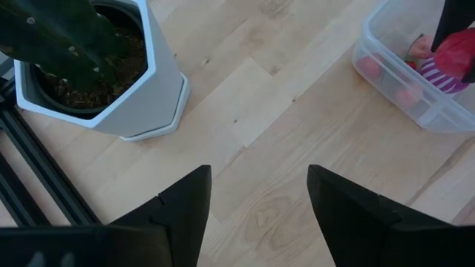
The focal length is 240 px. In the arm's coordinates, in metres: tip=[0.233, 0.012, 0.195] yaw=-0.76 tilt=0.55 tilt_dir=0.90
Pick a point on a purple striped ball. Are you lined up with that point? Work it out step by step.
Purple striped ball: at (449, 84)
Going straight down, the gripper lands at: (256, 182)
Gap right in the picture: about 0.230 m
Gap up in the picture: about 0.112 m
Picture right, in the arm's axes = (cos(yaw), sin(yaw)) = (cos(-0.76), sin(-0.76)) = (0.725, -0.689)
Picture up, in the arm's axes = (-sin(yaw), cos(yaw)) = (0.689, 0.725)
Move = gap right * picture right + gap up * picture up = 0.230 * (0.725, -0.689) + 0.112 * (0.689, 0.725) = (0.244, -0.077) m
Goal = tip + move = (0.233, 0.012) + (0.244, -0.077) = (0.477, -0.065) m
Distance to move = sqrt(0.244^2 + (-0.077)^2) = 0.256 m
Lined up (within 0.02 m)? 0.256 >= 0.02, so no
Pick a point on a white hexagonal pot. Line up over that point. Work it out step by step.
White hexagonal pot: at (142, 115)
Going straight down, the gripper lands at: (256, 182)
Gap right in the picture: about -0.121 m
Gap up in the picture: about 0.069 m
Picture right, in the arm's axes = (cos(yaw), sin(yaw)) = (cos(-0.76), sin(-0.76)) = (0.725, -0.689)
Picture up, in the arm's axes = (-sin(yaw), cos(yaw)) = (0.689, 0.725)
Move = gap right * picture right + gap up * picture up = -0.121 * (0.725, -0.689) + 0.069 * (0.689, 0.725) = (-0.040, 0.133) m
Goal = tip + move = (0.233, 0.012) + (-0.040, 0.133) = (0.193, 0.145) m
Distance to move = sqrt((-0.040)^2 + 0.133^2) = 0.139 m
Lined up before the move (within 0.02 m)? 0.139 >= 0.02, so no
